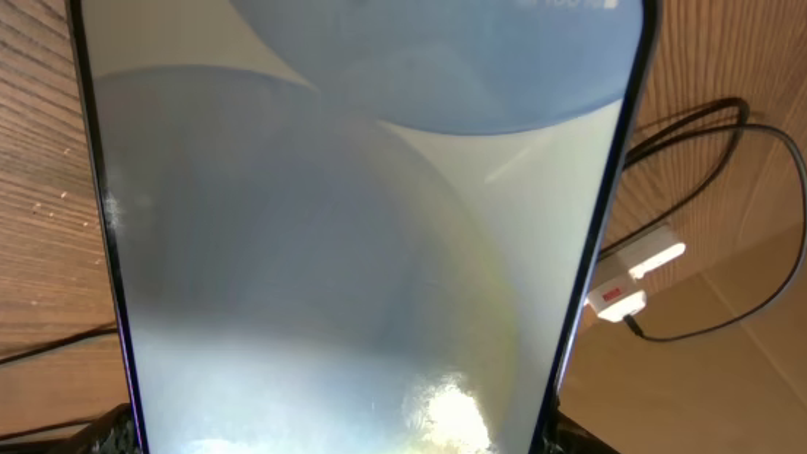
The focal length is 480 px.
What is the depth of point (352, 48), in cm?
6.4
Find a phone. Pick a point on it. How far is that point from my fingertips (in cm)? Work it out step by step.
Where the fingertips would meet: pixel (341, 431), depth ≈ 9.5 cm
Phone: pixel (359, 148), depth ≈ 6.9 cm
Ahead = object depth − fingertip depth = 6.9 − 9.5 = -2.6 cm
Right of the fingertips ≈ 0.3 cm
Down from the fingertips ≈ -5.0 cm
Total distance = √(ahead² + right² + down²) = √((-2.6)² + 0.3² + (-5.0)²) = 5.6 cm
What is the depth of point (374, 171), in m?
0.070
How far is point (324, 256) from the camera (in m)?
0.074
